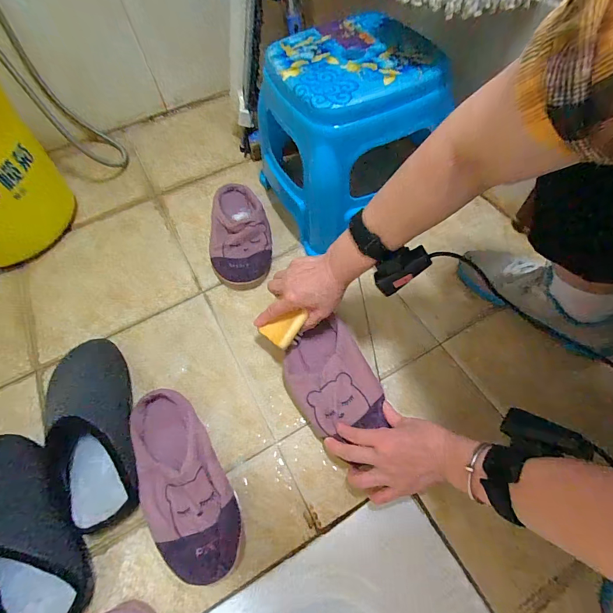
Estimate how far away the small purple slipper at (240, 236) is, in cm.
65.0
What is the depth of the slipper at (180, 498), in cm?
44.1
